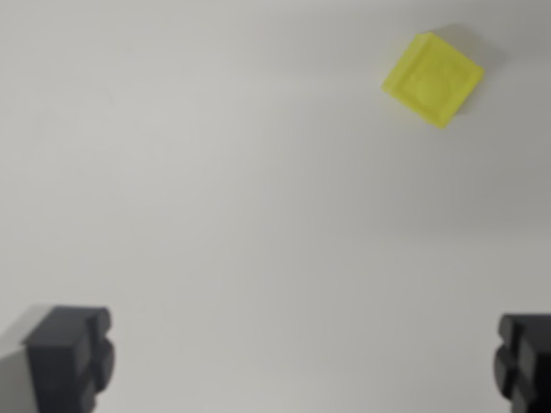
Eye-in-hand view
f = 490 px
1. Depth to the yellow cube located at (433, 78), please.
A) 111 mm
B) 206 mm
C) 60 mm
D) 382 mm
D)
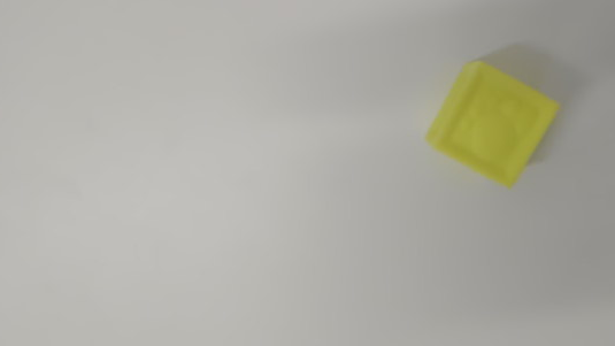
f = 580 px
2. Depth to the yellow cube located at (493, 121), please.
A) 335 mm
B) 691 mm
A)
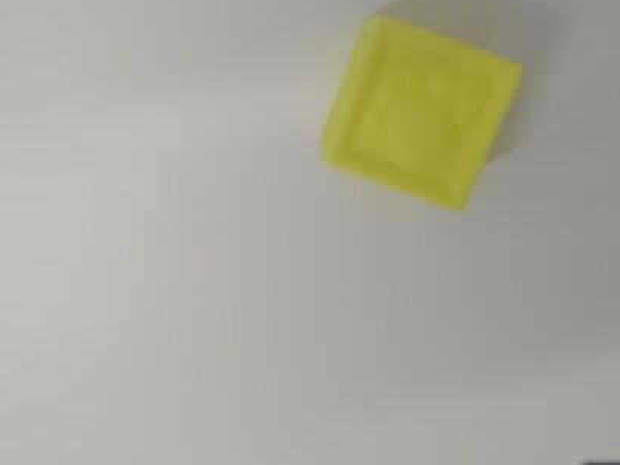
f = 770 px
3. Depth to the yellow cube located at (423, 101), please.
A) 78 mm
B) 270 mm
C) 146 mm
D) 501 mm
B)
